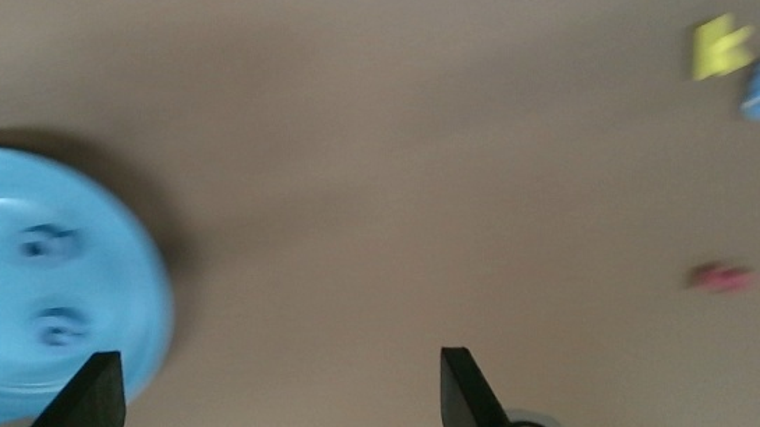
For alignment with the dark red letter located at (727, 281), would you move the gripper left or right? Right.
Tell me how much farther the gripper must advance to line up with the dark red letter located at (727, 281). Around 8.1 in.
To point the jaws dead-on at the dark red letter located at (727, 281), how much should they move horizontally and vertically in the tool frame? Right by 11.9 in, down by 1.9 in.
